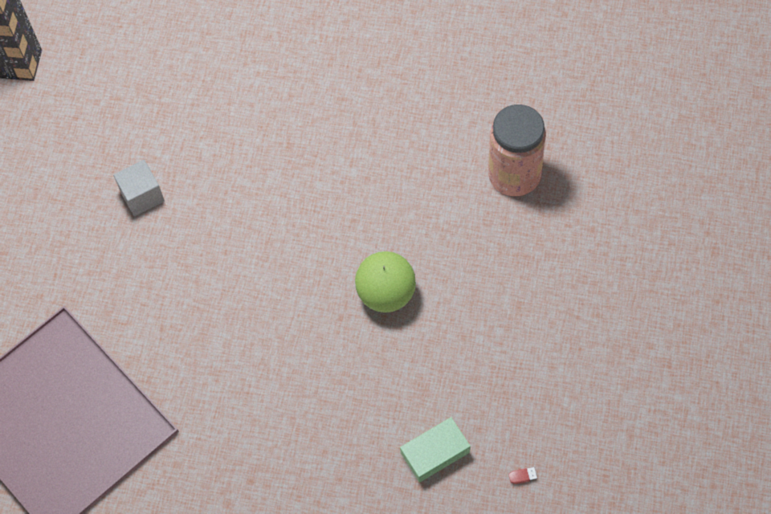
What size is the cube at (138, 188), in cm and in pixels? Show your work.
Physical size ~ 6.3 cm
Edges: (128, 167), (149, 208)
Apparent size = sqrt((149 - 128)**2 + (208 - 167)**2) = 46 px
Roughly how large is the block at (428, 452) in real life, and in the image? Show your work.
Physical size ~ 7.8 cm
Edges: (408, 465), (461, 433)
Apparent size = sqrt((461 - 408)**2 + (465 - 433)**2) = 62 px
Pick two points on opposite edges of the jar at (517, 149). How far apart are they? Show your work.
Physical size ~ 7.1 cm
Edges: (489, 148), (543, 151)
Apparent size = sqrt((543 - 489)**2 + (151 - 148)**2) = 54 px
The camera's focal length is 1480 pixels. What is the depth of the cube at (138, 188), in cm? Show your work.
Distance from the camera = focal length * physical size / apparent size = 1480 * 6.3 / 46 = 202.7 cm
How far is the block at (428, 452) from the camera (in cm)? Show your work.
Distance from the camera = focal length * physical size / apparent size = 1480 * 7.8 / 62 = 186.2 cm
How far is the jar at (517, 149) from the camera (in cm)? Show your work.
Distance from the camera = focal length * physical size / apparent size = 1480 * 7.1 / 54 = 194.6 cm
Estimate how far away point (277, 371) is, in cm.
192.4
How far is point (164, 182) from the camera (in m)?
2.051
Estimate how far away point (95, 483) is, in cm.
186.4
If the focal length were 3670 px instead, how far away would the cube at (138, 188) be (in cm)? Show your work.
Distance from the camera = focal length * physical size / apparent size = 3670 * 6.3 / 46 = 502.6 cm
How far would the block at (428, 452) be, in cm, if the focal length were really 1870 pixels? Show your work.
Distance from the camera = focal length * physical size / apparent size = 1870 * 7.8 / 62 = 235.3 cm
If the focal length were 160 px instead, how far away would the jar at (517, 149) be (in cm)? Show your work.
Distance from the camera = focal length * physical size / apparent size = 160 * 7.1 / 54 = 21.0 cm
